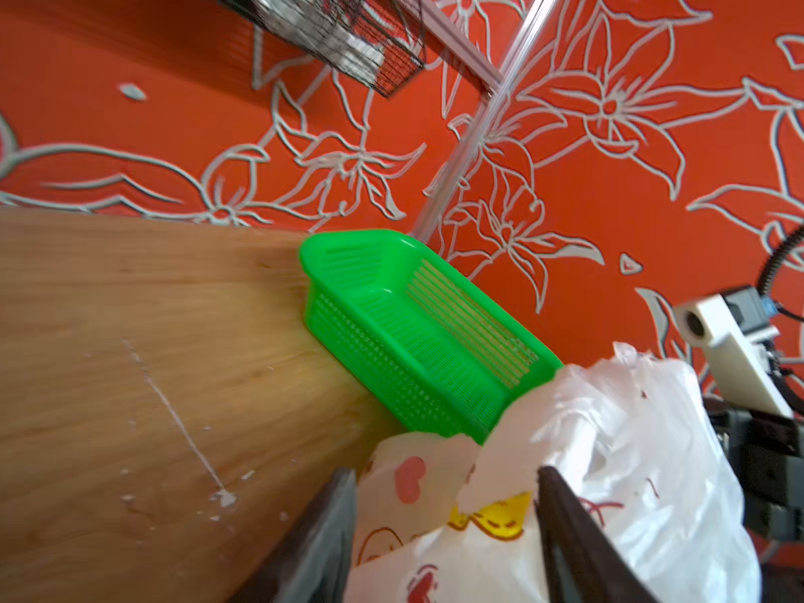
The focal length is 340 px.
Tell me if the plastic bag at (587,415) is further right than the fingers.
A. No
B. Yes
-> B. Yes
How far are the fingers' ends from the green basket at (439,353)?
A. 70.2 cm
B. 28.7 cm
C. 18.4 cm
D. 44.9 cm
-> D. 44.9 cm
How far does the arm still need to advance before the fingertips are even with the plastic bag at (587,415)?
A. 12.2 cm
B. 5.6 cm
-> B. 5.6 cm
